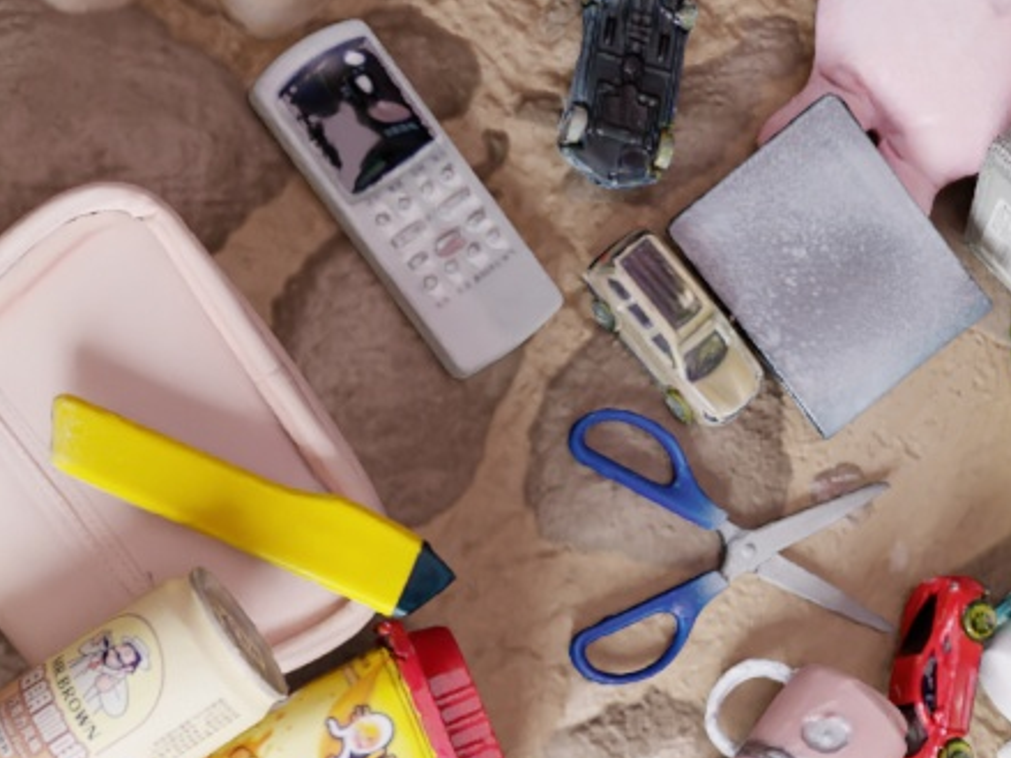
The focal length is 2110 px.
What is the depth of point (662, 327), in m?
0.883
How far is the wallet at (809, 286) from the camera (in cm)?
92.0
